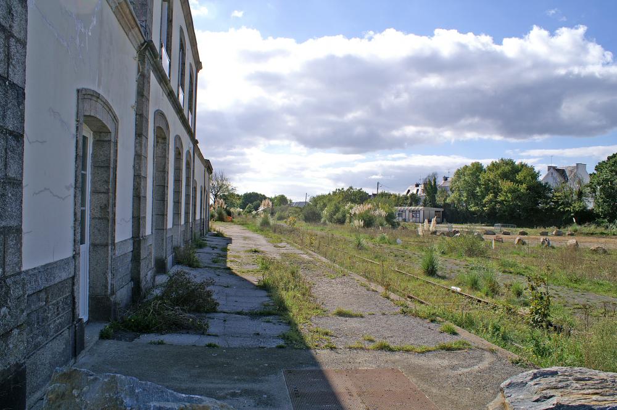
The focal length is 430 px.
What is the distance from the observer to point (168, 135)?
1021 cm

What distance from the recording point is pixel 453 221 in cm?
6588

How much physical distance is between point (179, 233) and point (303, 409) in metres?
9.65

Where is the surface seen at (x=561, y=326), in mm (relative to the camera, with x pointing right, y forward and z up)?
(3974, 6828, -1912)

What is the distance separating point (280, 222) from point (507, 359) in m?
43.1

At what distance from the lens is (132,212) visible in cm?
705

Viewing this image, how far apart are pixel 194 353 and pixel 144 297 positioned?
99.5 inches

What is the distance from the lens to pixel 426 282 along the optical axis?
36.9 ft

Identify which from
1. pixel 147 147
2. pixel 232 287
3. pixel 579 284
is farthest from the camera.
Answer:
pixel 579 284

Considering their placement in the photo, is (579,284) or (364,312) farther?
(579,284)

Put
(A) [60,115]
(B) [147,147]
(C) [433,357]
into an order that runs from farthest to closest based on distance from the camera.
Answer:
1. (B) [147,147]
2. (C) [433,357]
3. (A) [60,115]

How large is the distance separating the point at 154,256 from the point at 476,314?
6728 mm

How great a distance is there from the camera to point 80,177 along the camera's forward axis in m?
4.49

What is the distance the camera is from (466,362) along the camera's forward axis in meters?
5.37

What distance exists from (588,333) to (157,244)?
8526mm

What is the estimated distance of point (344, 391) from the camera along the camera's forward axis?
14.2 ft

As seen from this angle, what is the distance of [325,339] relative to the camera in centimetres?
612

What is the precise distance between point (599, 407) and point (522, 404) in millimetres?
510

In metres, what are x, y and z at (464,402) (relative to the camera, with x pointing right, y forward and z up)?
(1.53, 4.25, -1.93)

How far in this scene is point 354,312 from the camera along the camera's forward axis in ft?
25.8

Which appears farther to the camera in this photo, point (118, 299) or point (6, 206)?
point (118, 299)

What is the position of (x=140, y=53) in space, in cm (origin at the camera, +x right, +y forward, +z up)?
(-281, 726, 254)
